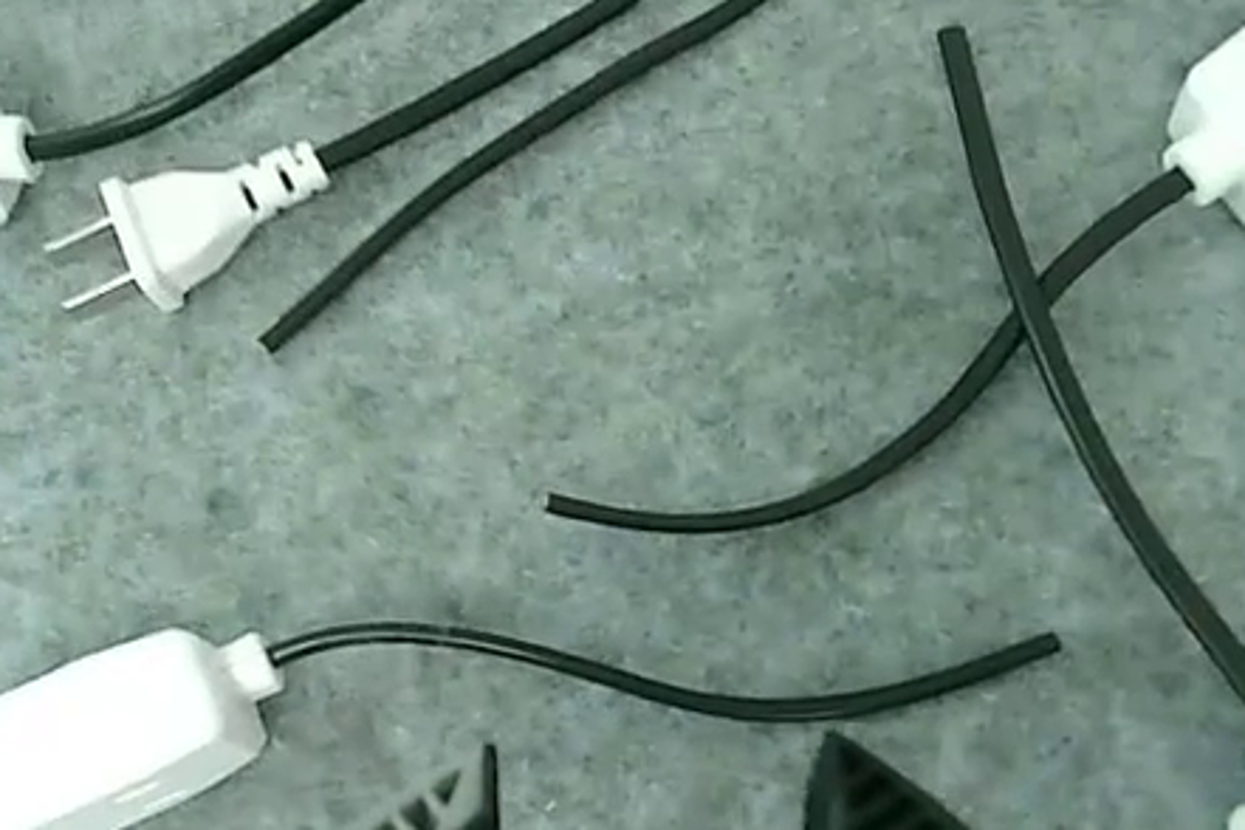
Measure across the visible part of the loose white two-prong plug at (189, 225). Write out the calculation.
True size ≈ 2.0 cm
Opposite edges: (179, 170), (201, 284)
Size in pixels = √((201 − 179)² + (284 − 170)²) = 116 px
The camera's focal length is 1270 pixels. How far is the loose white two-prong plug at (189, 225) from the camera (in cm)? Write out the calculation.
Depth = focal length × true size ÷ size in pixels = 1270 × 2.0 ÷ 116 = 21.9 cm
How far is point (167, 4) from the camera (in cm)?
26.0
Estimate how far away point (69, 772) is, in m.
0.190
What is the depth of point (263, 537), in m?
0.227
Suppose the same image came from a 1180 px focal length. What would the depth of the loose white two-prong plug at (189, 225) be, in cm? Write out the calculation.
Depth = focal length × true size ÷ size in pixels = 1180 × 2.0 ÷ 116 = 20.3 cm
